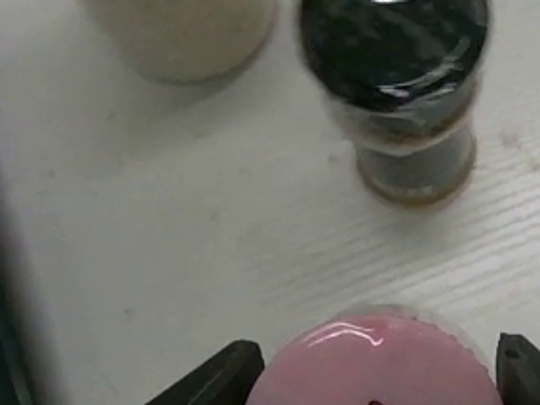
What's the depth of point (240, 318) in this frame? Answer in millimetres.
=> Roughly 255 mm from the viewpoint.
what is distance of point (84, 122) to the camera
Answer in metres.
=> It's about 0.285 m away.
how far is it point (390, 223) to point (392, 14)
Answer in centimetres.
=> About 10.9 cm, straight-line.
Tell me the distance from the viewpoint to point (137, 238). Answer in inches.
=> 10.6 in.
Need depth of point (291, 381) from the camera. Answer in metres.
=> The depth is 0.117 m.
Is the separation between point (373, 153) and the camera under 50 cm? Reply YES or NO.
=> YES
